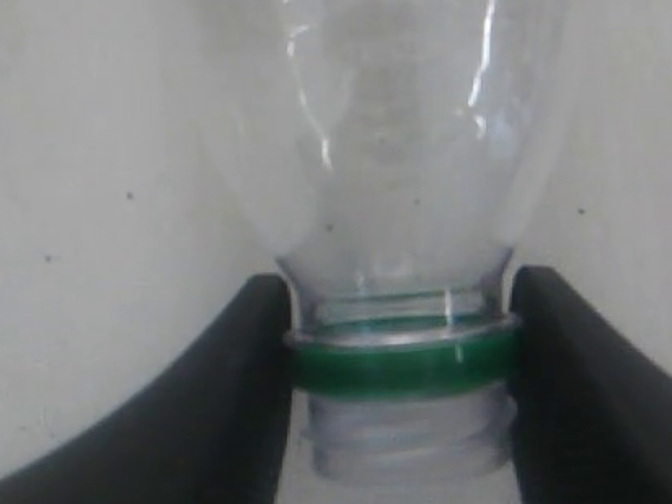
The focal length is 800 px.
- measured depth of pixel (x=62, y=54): 148 millimetres
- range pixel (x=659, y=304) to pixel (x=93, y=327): 100 millimetres
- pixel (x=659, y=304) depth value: 142 millimetres
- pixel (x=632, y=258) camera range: 142 millimetres
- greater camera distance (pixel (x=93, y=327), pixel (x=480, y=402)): Pixel (x=93, y=327)
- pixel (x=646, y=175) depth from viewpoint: 142 millimetres
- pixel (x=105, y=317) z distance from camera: 146 millimetres
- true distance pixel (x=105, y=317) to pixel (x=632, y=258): 94 millimetres
